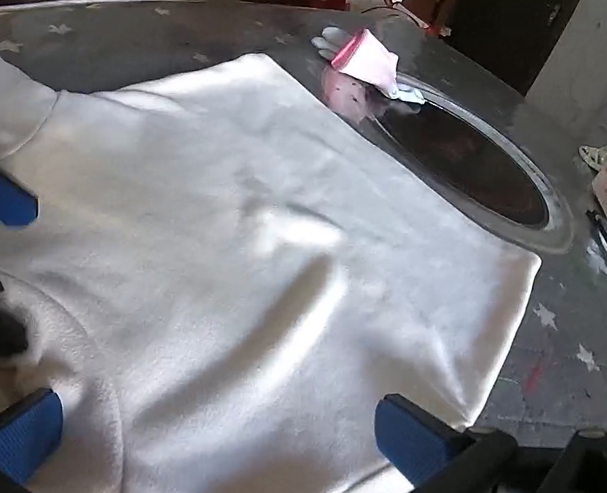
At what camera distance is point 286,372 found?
0.192 metres

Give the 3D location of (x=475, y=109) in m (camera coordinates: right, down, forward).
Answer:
(0.252, -0.197, 0.680)

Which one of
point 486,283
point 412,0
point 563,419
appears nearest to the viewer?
point 563,419

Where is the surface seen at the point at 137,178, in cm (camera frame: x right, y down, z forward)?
(-8.3, -3.5, 24.4)

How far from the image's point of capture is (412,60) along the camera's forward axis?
739 mm

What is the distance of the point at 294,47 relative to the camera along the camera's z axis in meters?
0.539

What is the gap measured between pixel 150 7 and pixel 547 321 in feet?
1.578

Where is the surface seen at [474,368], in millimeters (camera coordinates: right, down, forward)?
(90, 61, 245)

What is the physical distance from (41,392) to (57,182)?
0.437 ft

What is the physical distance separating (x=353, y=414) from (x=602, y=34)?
4.570 meters

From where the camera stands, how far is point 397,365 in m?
0.224

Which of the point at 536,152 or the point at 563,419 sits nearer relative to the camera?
the point at 563,419

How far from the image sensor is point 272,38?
537 millimetres

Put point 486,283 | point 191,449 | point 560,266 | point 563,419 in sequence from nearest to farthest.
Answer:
point 191,449 < point 563,419 < point 486,283 < point 560,266

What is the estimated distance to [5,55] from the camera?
11.89 inches

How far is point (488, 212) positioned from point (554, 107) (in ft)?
13.905

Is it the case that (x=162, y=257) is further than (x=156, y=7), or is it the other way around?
(x=156, y=7)

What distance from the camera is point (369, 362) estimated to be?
0.717 ft

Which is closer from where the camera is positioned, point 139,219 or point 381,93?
point 139,219

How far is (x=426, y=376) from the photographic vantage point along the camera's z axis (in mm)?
226

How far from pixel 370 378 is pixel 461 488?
0.471 feet

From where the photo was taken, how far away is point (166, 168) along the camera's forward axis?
260 millimetres
